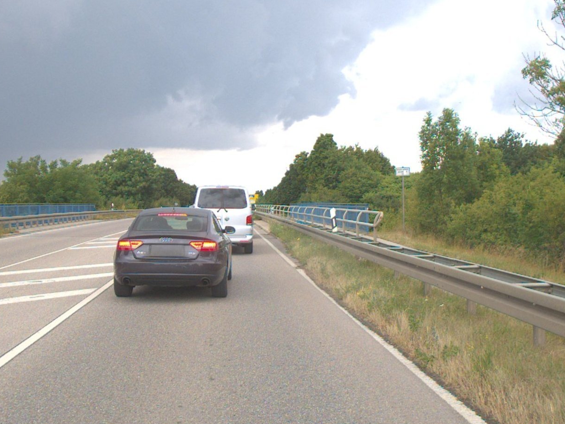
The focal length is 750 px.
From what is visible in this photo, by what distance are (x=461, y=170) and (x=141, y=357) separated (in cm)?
2242

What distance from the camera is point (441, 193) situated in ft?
93.5

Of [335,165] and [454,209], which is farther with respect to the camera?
[335,165]

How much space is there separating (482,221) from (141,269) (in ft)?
50.1

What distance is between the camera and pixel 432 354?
7.07 m

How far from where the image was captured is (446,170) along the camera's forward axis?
2824 cm

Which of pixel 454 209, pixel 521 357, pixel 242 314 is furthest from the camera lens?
pixel 454 209

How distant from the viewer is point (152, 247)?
11.2 m

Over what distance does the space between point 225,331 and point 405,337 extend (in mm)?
2065

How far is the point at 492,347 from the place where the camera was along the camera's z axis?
633cm

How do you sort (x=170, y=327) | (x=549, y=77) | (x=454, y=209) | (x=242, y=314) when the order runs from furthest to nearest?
(x=454, y=209) → (x=549, y=77) → (x=242, y=314) → (x=170, y=327)

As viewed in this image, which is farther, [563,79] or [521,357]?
[563,79]

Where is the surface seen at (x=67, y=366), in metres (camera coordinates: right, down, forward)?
(-1.99, 1.36, 6.87)

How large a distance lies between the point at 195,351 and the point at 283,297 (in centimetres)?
454

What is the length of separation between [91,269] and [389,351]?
1033cm

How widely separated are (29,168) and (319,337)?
2296 inches

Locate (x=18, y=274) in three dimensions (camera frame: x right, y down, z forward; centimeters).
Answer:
(-543, 123, 1523)

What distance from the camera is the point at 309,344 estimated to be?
7.99m

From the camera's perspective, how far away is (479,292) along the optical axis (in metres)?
7.93

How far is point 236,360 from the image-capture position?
732 cm

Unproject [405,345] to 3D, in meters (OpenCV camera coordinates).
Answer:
(1.27, 1.32, 7.89)

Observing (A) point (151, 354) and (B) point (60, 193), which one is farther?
(B) point (60, 193)

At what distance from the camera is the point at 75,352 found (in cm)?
751
